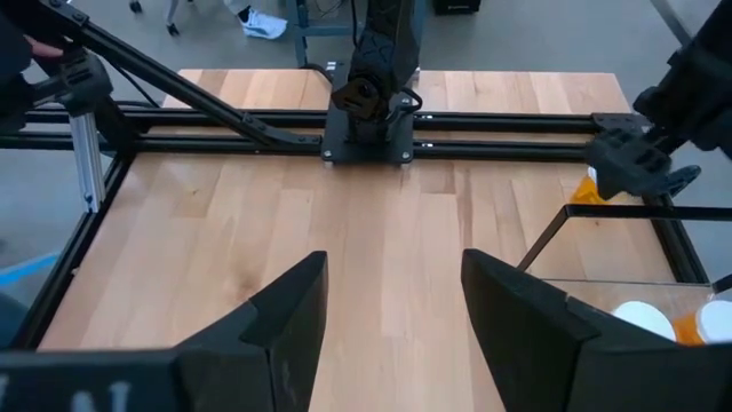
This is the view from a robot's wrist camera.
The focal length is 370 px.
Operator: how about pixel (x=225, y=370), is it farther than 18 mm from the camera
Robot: yes
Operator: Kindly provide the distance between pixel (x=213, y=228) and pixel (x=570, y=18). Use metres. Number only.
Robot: 2.521
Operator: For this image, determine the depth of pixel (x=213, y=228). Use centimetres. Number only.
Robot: 47.8
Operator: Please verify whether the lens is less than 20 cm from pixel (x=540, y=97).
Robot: no
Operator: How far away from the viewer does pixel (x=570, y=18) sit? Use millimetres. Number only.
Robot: 2200
